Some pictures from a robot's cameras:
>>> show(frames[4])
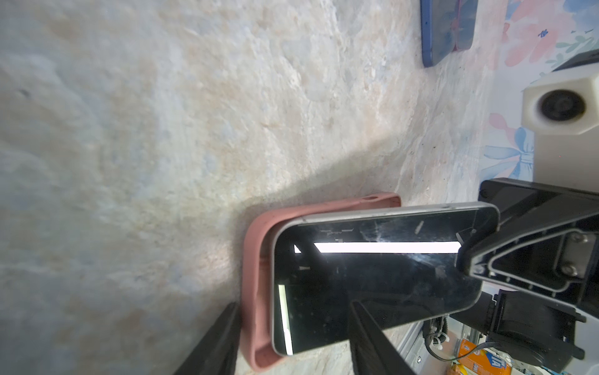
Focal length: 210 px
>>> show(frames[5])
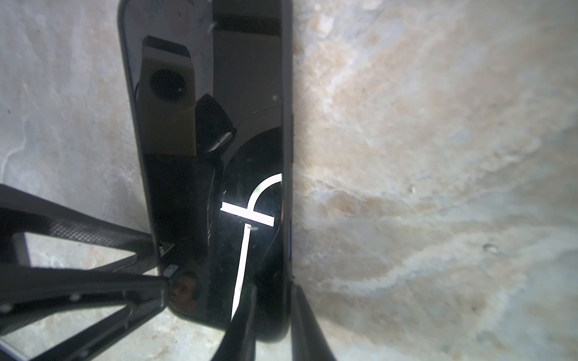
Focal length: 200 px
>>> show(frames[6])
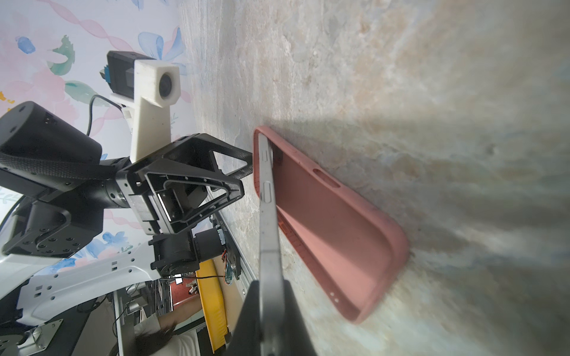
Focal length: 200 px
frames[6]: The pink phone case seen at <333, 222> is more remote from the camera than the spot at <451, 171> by 2 in.
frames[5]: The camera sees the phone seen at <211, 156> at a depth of 4 in.
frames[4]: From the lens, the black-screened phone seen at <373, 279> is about 5 in away.
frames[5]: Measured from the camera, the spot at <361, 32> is 3 in away.
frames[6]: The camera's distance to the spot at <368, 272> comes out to 4 in.
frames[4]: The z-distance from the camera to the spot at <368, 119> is 6 in.
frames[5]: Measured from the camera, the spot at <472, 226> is 3 in away.
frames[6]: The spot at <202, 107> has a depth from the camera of 18 in.
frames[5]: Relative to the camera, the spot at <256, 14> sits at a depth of 3 in.
